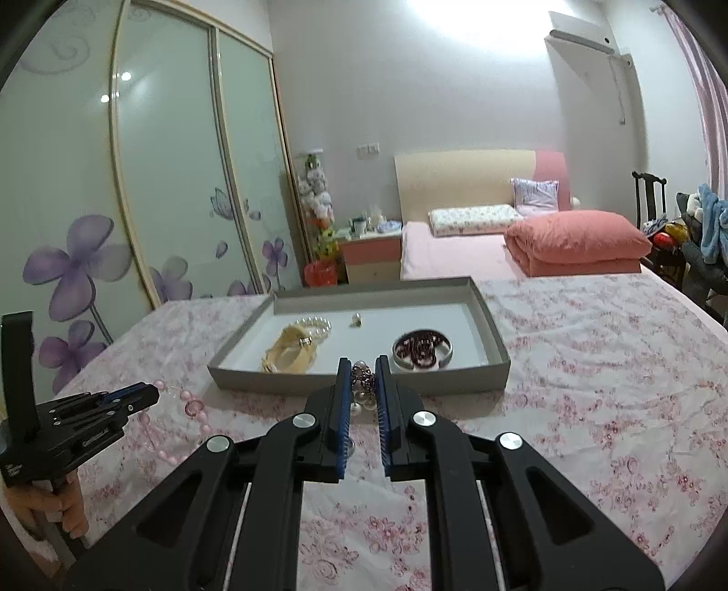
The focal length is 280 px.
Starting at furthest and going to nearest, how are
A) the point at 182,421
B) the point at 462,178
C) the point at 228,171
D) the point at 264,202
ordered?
the point at 462,178
the point at 264,202
the point at 228,171
the point at 182,421

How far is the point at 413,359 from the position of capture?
0.297 metres

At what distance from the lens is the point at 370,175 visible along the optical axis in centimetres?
213.0

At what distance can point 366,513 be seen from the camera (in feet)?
0.502

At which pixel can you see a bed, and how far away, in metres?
(455, 255), 1.448 metres

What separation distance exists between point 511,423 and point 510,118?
239.5cm

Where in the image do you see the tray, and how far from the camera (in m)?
[496,346], 0.267 m

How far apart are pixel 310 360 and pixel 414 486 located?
0.199 metres

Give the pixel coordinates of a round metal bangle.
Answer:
[422, 350]

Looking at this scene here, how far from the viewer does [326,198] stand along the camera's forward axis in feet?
6.880

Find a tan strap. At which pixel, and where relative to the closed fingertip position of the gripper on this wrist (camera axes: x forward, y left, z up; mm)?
(291, 353), offset (183, 84, -30)

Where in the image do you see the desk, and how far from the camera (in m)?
(592,387), 0.199 m

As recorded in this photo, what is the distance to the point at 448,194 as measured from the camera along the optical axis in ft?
6.616

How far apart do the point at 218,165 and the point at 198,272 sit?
2.119ft

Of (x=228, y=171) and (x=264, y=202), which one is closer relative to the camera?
(x=228, y=171)

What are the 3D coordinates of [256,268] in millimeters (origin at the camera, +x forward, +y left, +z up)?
(1683, 676, 171)

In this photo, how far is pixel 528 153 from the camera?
1.750 m

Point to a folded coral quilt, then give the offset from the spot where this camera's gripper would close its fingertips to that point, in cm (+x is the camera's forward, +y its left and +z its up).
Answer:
(578, 243), offset (77.7, -89.3, 25.1)

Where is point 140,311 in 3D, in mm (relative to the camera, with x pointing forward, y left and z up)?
(817, 847, -62)

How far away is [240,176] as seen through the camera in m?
1.520

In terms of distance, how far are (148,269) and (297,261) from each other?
148.9cm

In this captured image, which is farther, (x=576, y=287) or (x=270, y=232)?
(x=270, y=232)

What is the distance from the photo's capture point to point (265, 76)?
168.6 cm
